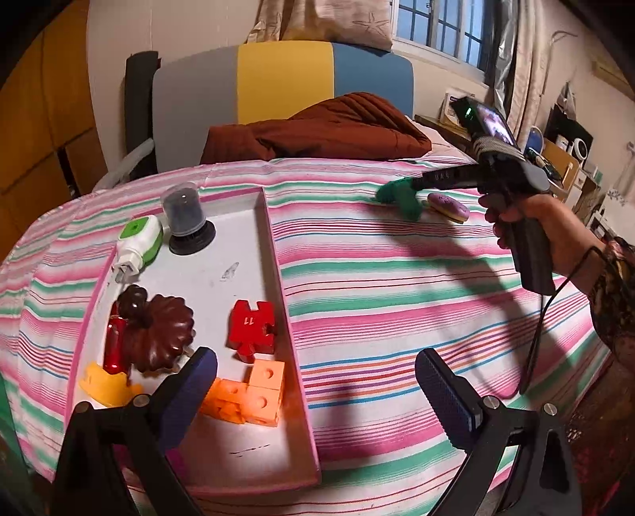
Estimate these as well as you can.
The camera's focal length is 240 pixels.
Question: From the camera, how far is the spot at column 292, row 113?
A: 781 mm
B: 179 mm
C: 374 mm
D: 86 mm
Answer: A

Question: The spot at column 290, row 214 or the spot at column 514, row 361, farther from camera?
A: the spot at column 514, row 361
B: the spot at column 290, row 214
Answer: B

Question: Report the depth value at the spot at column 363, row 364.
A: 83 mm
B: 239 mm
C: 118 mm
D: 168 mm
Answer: D

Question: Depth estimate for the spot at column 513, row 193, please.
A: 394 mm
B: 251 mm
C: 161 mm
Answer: C

